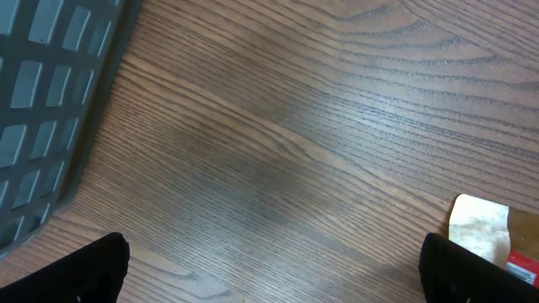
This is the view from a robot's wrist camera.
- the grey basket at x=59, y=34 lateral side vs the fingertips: left
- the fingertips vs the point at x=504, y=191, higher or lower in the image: lower
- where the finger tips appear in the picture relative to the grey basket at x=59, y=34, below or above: below
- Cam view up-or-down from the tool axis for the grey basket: up
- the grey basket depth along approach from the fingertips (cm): 9
